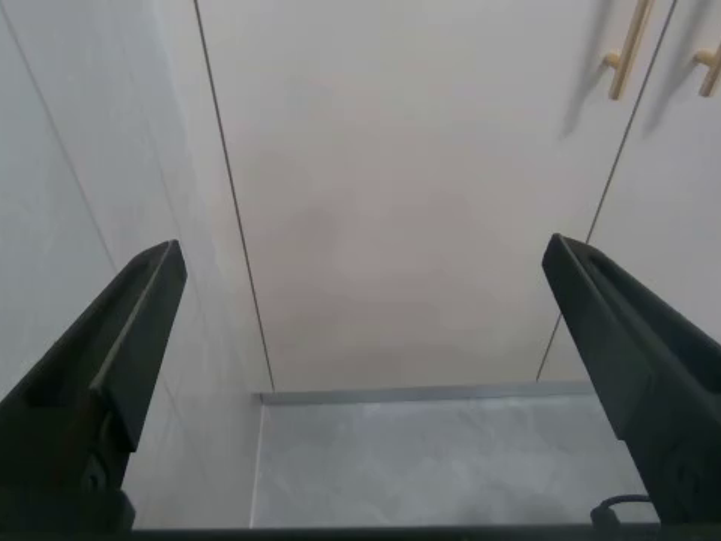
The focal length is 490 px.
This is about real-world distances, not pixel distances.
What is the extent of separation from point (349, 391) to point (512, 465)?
27.3cm

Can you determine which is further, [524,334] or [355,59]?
[524,334]

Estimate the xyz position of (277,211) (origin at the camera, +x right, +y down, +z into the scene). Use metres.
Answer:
(-0.089, -0.063, 0.515)

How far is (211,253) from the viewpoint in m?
0.52

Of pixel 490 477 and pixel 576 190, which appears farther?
pixel 490 477

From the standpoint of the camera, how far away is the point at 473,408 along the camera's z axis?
816 mm

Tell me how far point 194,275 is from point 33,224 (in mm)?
230

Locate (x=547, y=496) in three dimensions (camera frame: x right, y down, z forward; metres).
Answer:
(0.271, 0.329, 0.716)

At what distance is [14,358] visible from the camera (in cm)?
21.3

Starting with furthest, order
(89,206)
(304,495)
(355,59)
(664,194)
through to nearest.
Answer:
(304,495) → (664,194) → (355,59) → (89,206)

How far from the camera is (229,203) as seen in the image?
19.78 inches

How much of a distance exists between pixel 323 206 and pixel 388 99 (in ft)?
0.42

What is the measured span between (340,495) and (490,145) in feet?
1.73

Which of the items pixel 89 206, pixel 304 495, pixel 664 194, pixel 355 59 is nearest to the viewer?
pixel 89 206

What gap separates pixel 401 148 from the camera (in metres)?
0.48

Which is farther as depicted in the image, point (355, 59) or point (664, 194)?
point (664, 194)

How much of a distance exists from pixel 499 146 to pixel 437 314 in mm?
240

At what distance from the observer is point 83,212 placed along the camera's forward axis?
27.2 cm

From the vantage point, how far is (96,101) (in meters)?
0.29

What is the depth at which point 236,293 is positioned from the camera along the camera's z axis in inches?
23.02

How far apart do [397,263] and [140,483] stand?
13.91 inches

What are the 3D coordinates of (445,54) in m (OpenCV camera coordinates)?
(0.072, -0.185, 0.425)

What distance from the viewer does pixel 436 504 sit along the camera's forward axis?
0.70 meters
